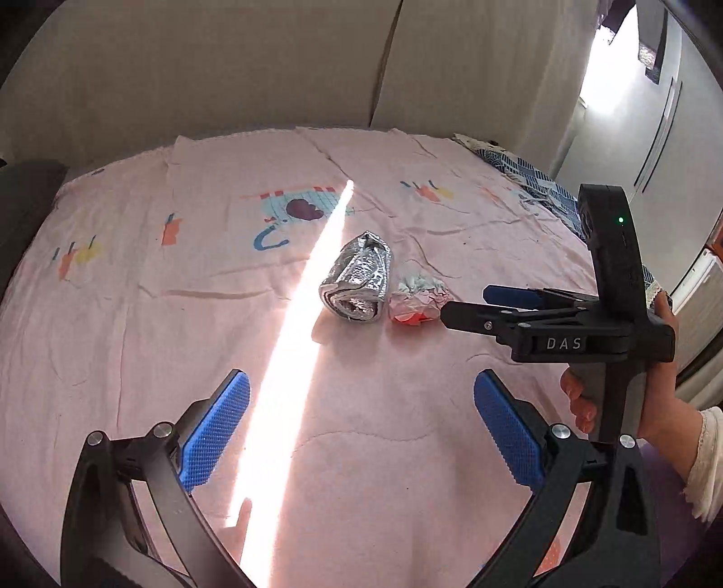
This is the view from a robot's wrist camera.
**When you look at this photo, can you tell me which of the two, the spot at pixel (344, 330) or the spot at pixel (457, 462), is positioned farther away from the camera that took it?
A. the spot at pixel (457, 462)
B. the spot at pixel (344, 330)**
B

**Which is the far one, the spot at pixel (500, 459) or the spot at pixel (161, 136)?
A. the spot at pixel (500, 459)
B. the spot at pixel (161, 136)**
B

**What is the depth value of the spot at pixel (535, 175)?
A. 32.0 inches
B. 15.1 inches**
A

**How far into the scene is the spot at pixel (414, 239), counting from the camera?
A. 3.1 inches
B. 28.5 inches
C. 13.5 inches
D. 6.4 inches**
C

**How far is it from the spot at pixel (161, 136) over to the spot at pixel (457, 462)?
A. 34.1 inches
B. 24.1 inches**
A

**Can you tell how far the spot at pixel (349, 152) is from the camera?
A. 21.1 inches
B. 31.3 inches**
A

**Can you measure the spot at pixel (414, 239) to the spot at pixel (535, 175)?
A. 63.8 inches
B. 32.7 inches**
B

